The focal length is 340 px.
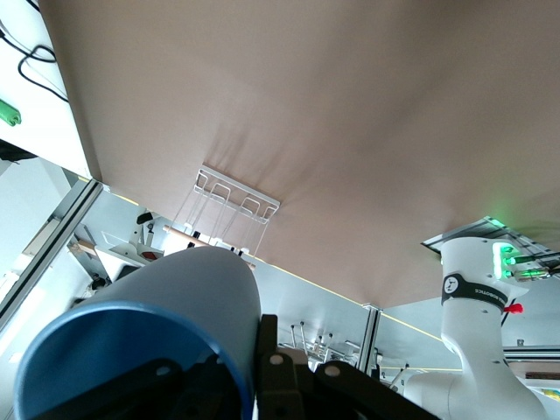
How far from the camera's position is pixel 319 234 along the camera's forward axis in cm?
101.0

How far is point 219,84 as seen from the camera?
2.053 ft

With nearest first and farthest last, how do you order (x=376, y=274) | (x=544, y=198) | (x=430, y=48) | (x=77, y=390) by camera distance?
(x=77, y=390)
(x=430, y=48)
(x=544, y=198)
(x=376, y=274)

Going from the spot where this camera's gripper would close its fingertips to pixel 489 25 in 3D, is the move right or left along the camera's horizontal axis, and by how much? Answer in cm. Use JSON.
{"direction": "right", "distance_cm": 25.9}

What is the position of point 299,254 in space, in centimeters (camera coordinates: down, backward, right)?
(14.9, -118.2, 6.1)

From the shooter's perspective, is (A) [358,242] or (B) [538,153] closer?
(B) [538,153]

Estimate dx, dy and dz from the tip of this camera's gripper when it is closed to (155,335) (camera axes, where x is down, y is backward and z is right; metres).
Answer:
(0.007, -0.016, -0.057)

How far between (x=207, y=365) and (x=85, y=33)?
0.73m

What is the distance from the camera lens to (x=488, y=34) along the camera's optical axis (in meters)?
0.41

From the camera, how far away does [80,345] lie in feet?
0.48

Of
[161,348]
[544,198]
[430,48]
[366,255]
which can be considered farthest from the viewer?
[366,255]

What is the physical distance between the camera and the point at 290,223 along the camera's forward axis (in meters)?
1.00

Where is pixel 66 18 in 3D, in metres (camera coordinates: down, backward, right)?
(-0.351, -0.611, -0.393)

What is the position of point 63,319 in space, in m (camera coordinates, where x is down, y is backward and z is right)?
(0.037, -0.114, -0.074)

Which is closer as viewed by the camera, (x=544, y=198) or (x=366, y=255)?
(x=544, y=198)

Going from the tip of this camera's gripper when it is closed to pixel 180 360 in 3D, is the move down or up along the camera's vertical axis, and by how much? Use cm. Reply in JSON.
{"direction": "down", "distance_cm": 2.1}

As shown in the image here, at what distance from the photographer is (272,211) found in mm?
956

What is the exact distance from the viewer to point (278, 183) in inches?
33.19

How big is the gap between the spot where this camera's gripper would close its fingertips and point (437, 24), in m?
0.44

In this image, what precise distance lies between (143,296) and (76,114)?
95.2 centimetres

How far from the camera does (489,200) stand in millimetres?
653

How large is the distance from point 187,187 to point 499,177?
2.610 feet

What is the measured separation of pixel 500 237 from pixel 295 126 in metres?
0.51

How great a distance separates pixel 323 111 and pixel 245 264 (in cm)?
47.5

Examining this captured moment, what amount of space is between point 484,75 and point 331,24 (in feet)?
0.72

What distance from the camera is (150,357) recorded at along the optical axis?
0.577 feet

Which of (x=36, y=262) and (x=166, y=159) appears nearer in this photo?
(x=166, y=159)
